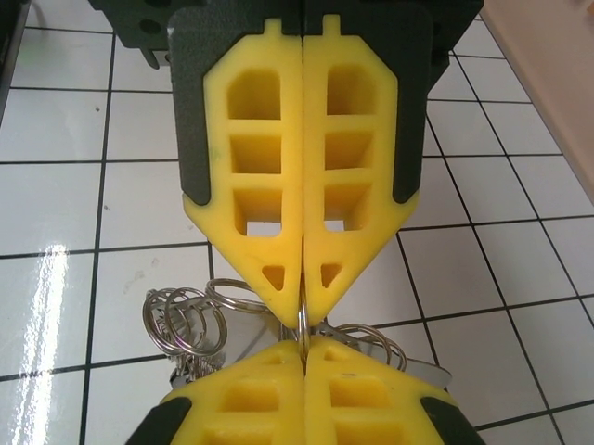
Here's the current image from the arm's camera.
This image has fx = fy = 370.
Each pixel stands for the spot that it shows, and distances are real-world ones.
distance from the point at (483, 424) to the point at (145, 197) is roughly 0.381 m
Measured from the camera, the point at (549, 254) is 0.430 m away.
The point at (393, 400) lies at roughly 0.063 m from the camera.
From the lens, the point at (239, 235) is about 0.079 m away.
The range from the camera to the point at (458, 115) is 0.515 m.
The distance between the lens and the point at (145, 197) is 0.363 m.
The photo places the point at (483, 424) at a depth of 0.325 m.
